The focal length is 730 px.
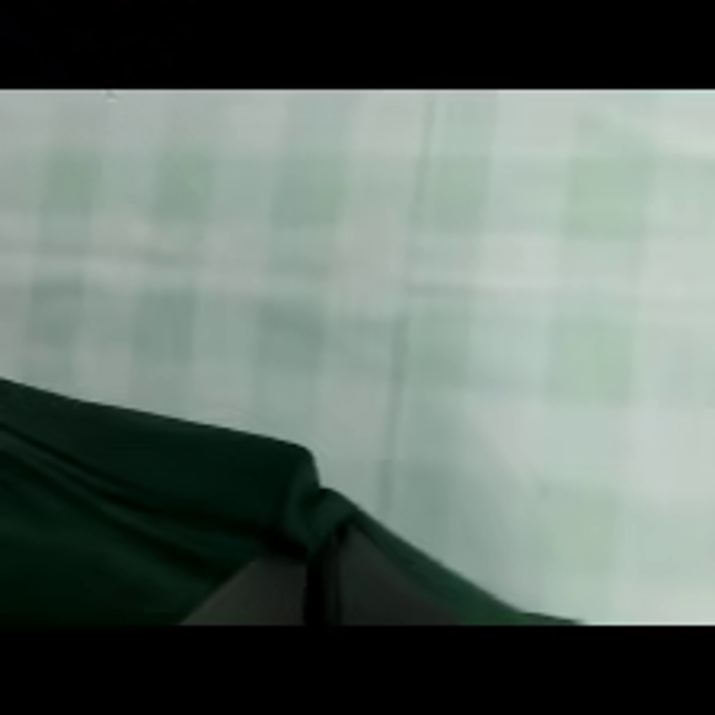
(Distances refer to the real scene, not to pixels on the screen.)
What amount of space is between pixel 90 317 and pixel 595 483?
0.953 ft

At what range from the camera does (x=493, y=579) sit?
0.363 meters

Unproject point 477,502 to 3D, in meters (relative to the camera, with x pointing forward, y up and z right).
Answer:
(0.369, -0.053, 0.084)

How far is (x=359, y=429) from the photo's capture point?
0.391 m

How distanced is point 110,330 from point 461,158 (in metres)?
0.218

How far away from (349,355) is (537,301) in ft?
0.326

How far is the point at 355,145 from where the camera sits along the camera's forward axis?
0.398 meters

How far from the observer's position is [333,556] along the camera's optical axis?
0.563 feet

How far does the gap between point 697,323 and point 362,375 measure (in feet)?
0.527

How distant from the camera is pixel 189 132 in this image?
42.1 cm

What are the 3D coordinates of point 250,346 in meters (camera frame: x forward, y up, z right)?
(0.409, 0.028, -0.033)

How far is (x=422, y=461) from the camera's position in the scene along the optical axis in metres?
0.380

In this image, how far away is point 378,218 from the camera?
38.9 cm

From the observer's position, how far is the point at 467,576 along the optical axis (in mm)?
367

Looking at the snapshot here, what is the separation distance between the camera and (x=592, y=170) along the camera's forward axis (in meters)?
0.362

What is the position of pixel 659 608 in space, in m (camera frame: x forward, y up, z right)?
(0.335, -0.096, 0.159)

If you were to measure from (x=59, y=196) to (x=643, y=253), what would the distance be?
0.327 metres

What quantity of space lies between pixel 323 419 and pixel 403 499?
0.198 ft
